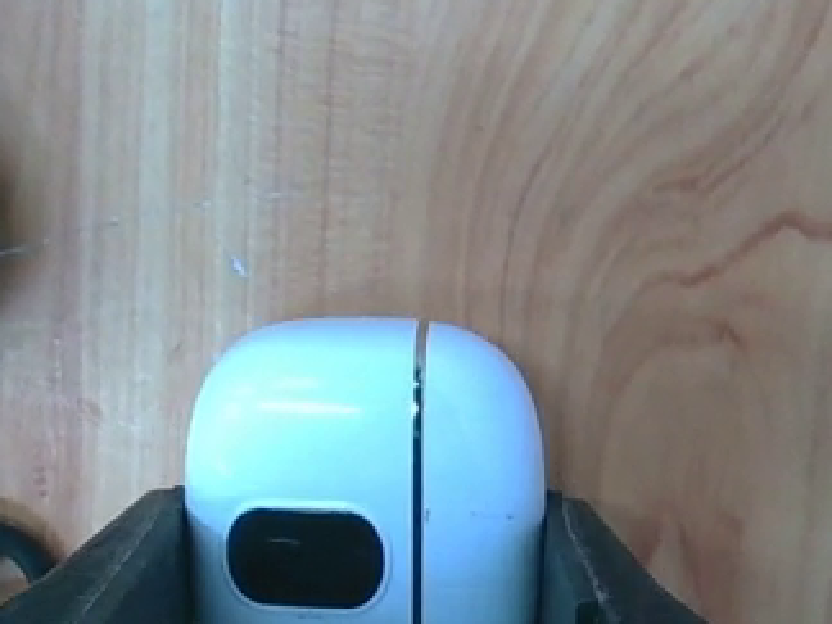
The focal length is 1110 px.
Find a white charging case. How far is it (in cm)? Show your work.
Location: (363, 440)
Endpoints: (191, 526), (540, 526)
Size in the image = 540 - 191 = 349 px
True size ≈ 4.2 cm
Depth = focal length × true size / size in the image = 1110 × 4.2 / 349 = 13.4 cm
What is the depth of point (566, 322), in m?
0.146
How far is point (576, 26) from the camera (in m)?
0.139
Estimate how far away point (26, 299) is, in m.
0.157
